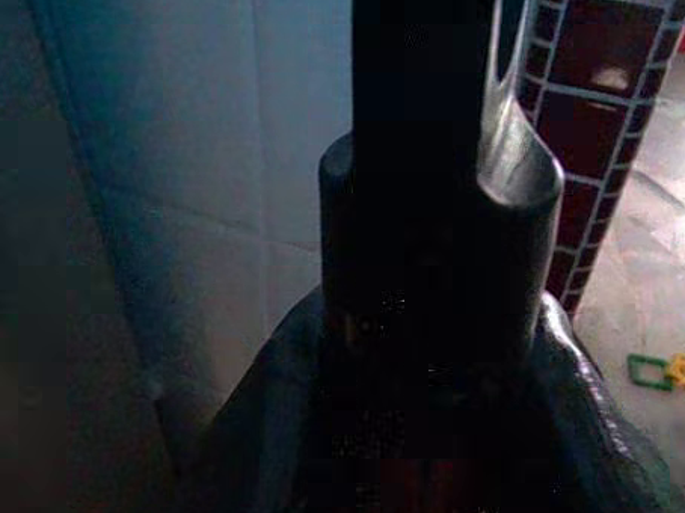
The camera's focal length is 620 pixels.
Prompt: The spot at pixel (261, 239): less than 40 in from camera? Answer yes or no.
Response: yes

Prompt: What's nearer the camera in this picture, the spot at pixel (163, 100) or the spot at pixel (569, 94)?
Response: the spot at pixel (569, 94)

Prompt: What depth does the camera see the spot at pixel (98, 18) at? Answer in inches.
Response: 18 in

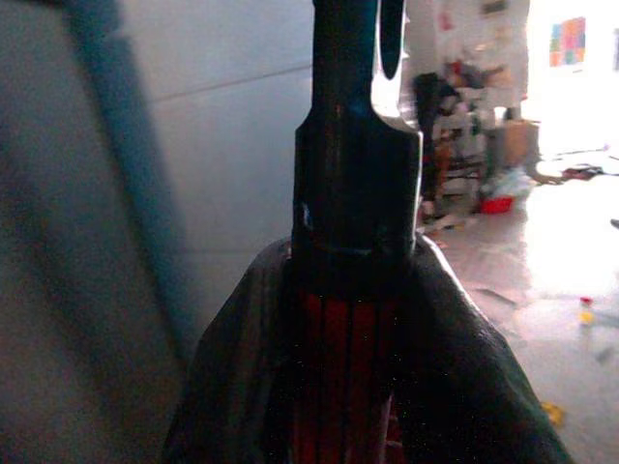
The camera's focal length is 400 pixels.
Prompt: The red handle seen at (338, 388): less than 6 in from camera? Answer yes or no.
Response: yes

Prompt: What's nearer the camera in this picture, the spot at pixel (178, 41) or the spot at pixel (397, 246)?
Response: the spot at pixel (397, 246)

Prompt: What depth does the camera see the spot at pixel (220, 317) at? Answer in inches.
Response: 3 in

